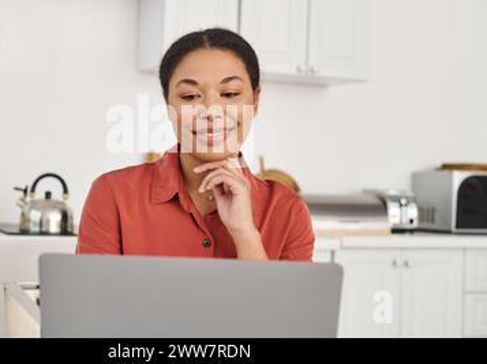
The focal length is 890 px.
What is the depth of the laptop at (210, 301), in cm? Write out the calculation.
Edges: (41, 295), (341, 295)
Actual size ≈ 24.7 cm
Size in pixels = 341 - 41 = 300 px
Distance = focal length * actual size / size in pixels = 890 * 24.7 / 300 = 73.3 cm
